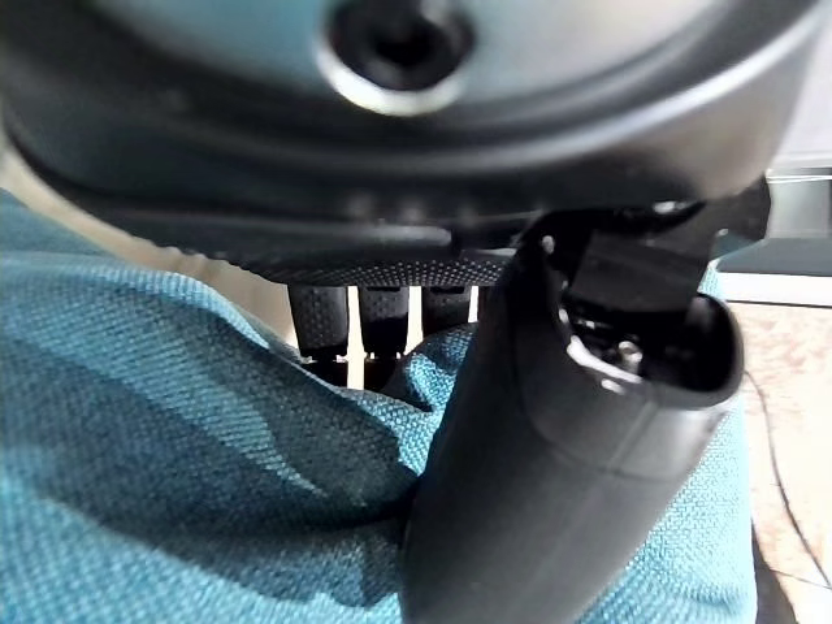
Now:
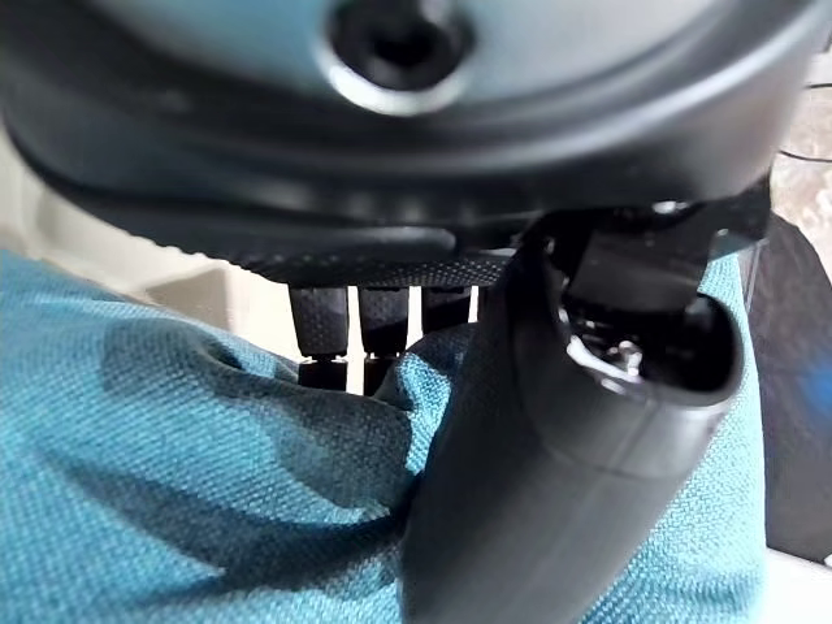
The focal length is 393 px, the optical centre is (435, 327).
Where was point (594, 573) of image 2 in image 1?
on the gripper
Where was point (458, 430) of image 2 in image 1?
on the gripper
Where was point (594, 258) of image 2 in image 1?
on the gripper
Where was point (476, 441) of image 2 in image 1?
on the gripper
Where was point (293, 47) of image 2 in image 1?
on the gripper
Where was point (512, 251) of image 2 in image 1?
on the gripper
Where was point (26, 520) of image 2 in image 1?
out of view
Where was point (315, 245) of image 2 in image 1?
on the gripper
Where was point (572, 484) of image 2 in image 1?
on the gripper
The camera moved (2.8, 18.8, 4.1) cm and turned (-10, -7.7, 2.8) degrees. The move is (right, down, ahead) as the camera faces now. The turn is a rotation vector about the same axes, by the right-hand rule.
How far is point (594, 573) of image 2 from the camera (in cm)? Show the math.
Same point in image 1: it moves with the camera, so can't triangulate
Estimated depth ≈ 7.5 cm
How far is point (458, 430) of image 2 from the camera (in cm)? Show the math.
Same point in image 1: it moves with the camera, so can't triangulate
Estimated depth ≈ 8.2 cm
